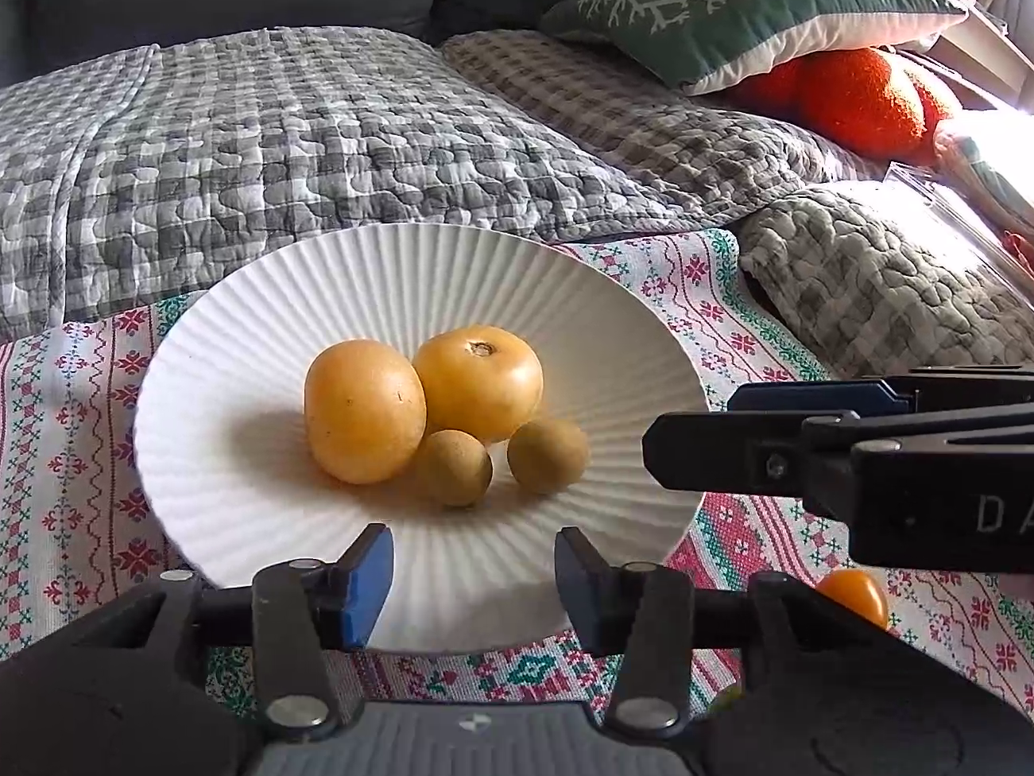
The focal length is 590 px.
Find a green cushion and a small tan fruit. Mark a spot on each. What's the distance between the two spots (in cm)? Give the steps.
Green cushion: at (710, 11), depth ≈ 38.8 cm
Small tan fruit: at (546, 449), depth ≈ 19.3 cm
Gap across the image ≈ 38.6 cm
Depth gap = 38.8 − 19.3 = 19.5 cm
Total distance = √(gap across the image² + depth gap²) = √(38.6² + 19.5²) = 43.2 cm
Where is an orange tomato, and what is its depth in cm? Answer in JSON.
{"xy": [855, 589], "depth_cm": 17.2}
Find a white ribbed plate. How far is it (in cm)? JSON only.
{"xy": [237, 492], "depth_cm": 18.5}
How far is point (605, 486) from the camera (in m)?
0.20
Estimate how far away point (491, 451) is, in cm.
22.4
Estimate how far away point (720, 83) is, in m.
0.41
